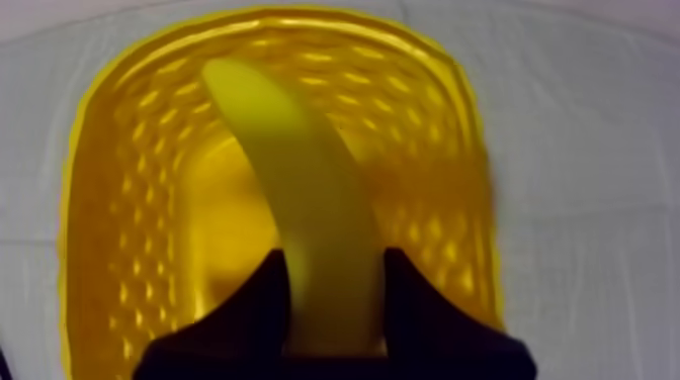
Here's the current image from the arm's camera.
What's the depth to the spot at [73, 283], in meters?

The spot at [73, 283] sits about 0.125 m away.

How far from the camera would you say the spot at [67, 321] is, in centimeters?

It's roughly 11.8 cm from the lens.

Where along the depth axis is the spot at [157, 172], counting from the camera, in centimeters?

Looks like 20.2 cm.

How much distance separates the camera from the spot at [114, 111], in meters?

It's roughly 0.161 m from the lens.

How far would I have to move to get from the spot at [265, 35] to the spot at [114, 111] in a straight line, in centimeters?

They're about 8.2 cm apart.

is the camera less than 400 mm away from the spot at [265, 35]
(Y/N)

Y

